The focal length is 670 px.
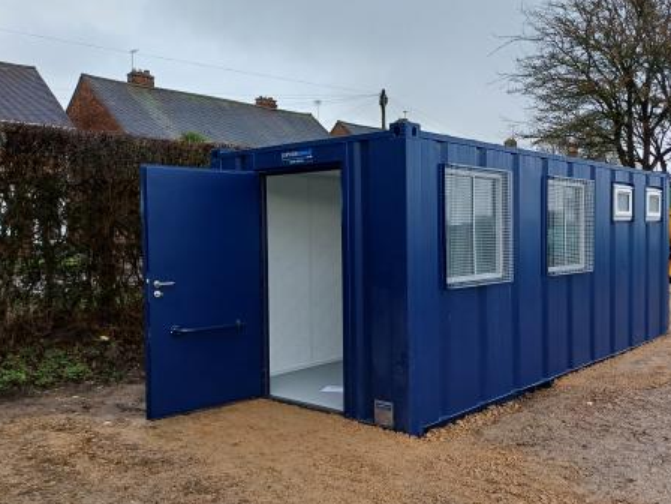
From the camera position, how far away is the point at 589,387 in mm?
6027

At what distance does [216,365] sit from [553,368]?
3.10 meters

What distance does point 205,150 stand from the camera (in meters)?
8.06

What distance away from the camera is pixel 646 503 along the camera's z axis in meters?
3.52

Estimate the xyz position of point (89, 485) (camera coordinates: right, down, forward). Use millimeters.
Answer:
(-1385, 1313, 3831)

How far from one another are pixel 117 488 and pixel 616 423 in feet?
11.7

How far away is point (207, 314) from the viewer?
207 inches

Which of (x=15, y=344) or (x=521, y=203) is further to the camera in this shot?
(x=15, y=344)

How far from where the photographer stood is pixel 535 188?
581 centimetres

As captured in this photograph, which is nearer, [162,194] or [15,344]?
[162,194]

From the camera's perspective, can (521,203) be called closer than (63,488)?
No

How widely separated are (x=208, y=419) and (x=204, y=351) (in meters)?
0.52

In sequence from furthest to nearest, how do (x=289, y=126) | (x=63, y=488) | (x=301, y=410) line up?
(x=289, y=126), (x=301, y=410), (x=63, y=488)

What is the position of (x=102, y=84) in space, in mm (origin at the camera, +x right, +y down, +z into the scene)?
(-9352, -6719, 27619)

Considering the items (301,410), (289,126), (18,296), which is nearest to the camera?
(301,410)

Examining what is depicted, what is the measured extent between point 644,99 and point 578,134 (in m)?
1.92

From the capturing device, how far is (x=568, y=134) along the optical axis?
1870 centimetres

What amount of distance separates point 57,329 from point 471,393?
4.34m

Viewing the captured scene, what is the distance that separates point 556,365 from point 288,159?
3173 millimetres

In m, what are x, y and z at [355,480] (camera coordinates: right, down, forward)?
(0.12, 1.32, 3.83)

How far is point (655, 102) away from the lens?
58.4 feet

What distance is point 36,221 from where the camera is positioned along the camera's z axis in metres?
6.69

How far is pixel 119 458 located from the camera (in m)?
4.27
